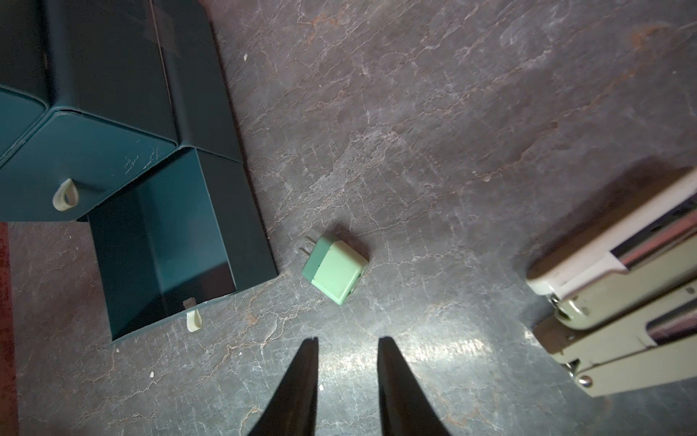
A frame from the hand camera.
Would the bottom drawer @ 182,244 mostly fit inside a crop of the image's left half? yes
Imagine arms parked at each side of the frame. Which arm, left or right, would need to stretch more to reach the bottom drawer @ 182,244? right
